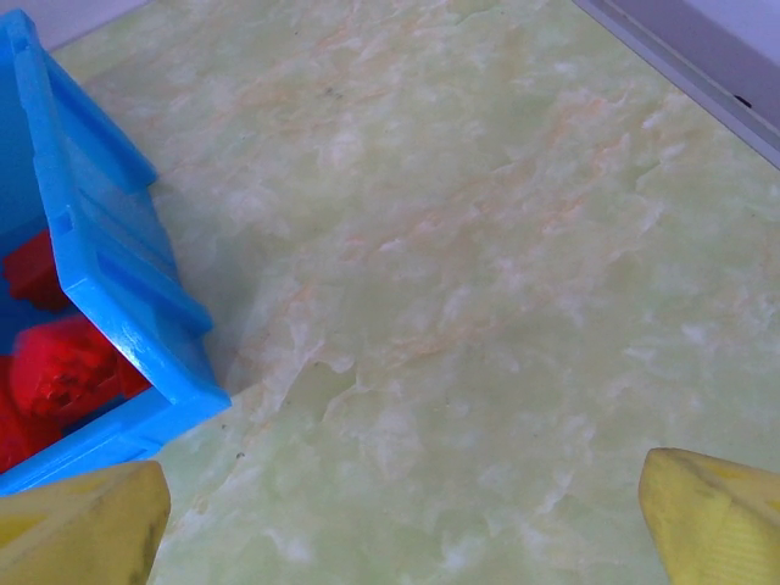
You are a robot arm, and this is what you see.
The along-axis distance from the fingertips to the small red plastic lego brick at (28, 267) works out to 20 cm.
To bring the fingertips to the shallow blue plastic tray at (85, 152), the gripper must move 18 cm to the left, 3 cm up and 20 cm forward.
